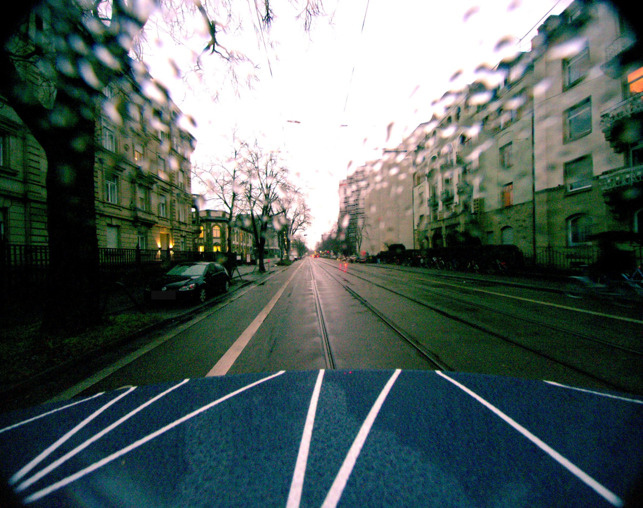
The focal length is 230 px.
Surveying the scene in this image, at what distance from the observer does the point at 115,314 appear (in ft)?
22.1

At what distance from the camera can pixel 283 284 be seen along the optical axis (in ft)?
44.0

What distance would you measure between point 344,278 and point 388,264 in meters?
18.3

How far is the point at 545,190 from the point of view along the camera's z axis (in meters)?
16.2

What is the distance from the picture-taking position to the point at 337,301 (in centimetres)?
811

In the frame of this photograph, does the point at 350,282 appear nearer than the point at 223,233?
Yes

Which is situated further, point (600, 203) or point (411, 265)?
point (411, 265)

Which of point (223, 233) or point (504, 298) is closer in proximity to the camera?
point (504, 298)

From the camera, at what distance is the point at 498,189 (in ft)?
67.6

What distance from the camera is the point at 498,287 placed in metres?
10.6

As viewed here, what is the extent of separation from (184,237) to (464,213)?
30.6 m

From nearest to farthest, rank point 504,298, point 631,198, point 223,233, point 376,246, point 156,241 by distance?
point 504,298 < point 631,198 < point 156,241 < point 223,233 < point 376,246

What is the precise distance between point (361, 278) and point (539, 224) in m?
14.2

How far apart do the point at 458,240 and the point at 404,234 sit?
25.1 meters

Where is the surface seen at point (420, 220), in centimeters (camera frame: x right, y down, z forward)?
(1521, -558, 3530)

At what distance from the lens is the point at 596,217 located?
13.6 meters

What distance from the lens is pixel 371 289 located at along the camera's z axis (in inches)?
404

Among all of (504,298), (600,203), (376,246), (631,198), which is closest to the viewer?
(504,298)

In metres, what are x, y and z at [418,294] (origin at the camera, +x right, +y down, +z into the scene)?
(3.79, 1.51, 8.99)

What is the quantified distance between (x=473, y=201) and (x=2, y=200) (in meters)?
33.3

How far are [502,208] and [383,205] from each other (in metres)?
37.8

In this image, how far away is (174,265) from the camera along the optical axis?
14788mm

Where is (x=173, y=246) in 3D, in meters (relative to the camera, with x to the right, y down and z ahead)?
(-16.01, -1.12, 24.26)
